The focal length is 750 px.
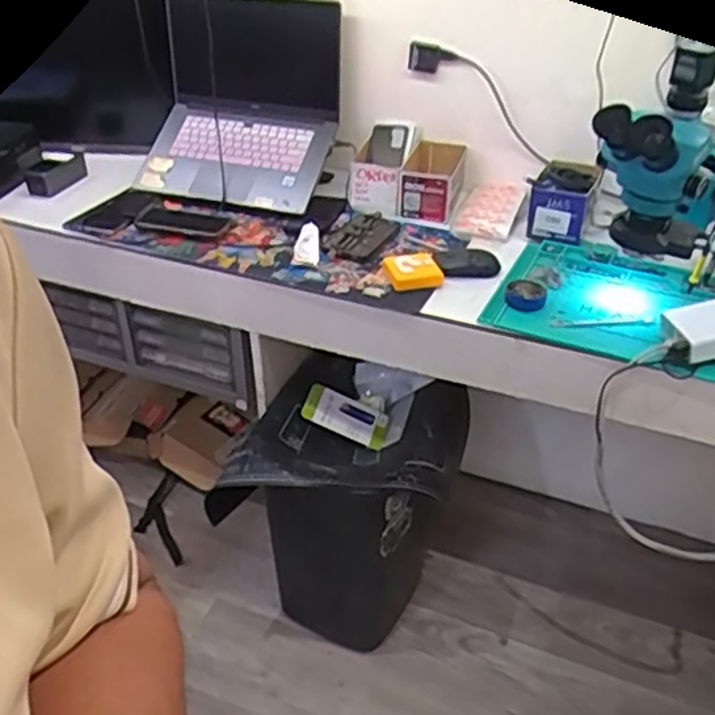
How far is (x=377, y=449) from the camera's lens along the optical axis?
1.328m

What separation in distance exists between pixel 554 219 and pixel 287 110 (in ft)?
1.599

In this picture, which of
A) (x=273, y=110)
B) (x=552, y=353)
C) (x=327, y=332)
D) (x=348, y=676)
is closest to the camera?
(x=552, y=353)

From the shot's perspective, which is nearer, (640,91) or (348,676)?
(640,91)

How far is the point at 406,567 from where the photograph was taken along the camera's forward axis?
1.460 metres

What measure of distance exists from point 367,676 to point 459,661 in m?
0.181

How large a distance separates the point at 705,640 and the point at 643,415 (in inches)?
29.86

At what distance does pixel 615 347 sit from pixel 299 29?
71.5 centimetres

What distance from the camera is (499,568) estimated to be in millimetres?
1678

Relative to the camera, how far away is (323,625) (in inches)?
59.39

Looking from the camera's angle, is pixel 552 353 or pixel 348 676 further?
pixel 348 676

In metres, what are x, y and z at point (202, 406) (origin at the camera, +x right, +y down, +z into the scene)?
(-0.372, 0.117, 1.810)

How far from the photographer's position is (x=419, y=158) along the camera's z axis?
1.256 metres

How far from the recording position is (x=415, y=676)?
1.442m

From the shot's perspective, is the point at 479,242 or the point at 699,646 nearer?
the point at 479,242

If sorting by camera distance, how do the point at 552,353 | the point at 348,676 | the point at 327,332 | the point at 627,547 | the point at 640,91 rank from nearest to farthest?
the point at 640,91 → the point at 552,353 → the point at 327,332 → the point at 348,676 → the point at 627,547

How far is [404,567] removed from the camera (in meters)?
1.457

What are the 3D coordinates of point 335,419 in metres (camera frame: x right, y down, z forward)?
(-0.039, 0.108, 1.318)

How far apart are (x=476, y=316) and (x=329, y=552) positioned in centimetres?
64.8

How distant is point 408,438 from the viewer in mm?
1301

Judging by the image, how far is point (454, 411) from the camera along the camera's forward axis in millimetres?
1335

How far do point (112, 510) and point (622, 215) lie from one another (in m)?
0.785

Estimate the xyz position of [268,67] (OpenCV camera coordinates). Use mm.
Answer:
(-151, -491, 1263)
